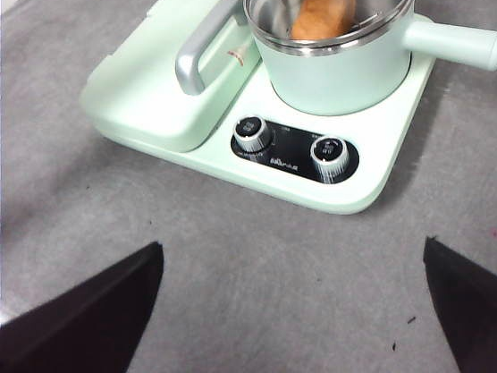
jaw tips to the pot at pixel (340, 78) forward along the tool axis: 256 millimeters
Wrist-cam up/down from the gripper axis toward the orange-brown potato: up
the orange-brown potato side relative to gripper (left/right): right
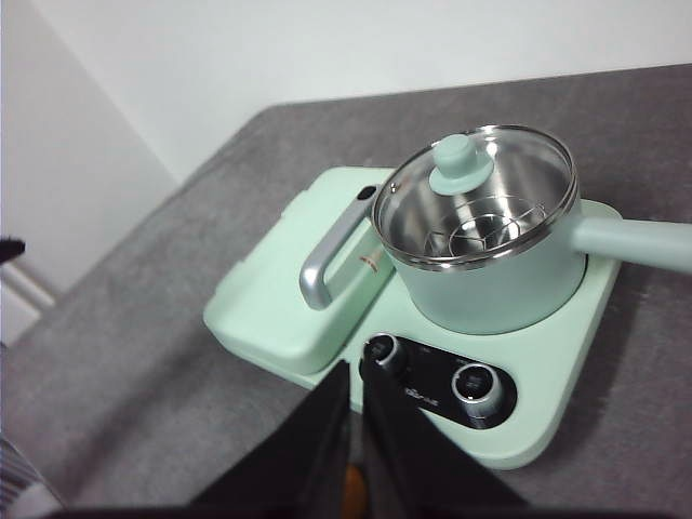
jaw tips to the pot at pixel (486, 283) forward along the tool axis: 212 millimeters
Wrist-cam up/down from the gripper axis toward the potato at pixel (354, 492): down
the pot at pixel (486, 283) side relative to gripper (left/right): right
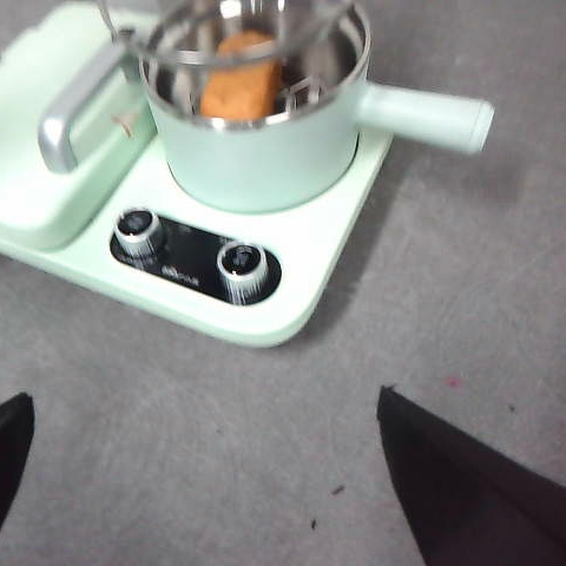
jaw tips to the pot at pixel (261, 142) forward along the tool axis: 241 millimeters
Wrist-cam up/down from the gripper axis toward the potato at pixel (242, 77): up
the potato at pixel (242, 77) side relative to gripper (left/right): right
